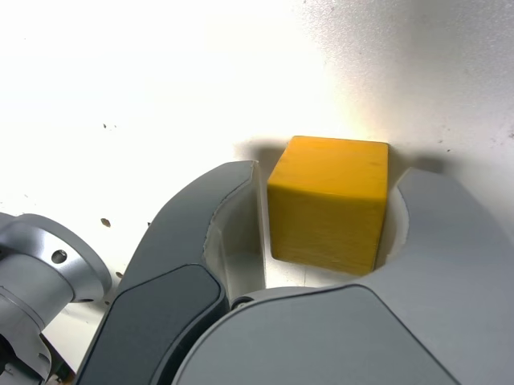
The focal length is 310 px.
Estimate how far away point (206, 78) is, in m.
0.140
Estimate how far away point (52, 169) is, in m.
0.220
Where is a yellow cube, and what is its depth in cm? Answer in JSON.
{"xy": [327, 184], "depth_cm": 10.6}
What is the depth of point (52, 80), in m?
0.172
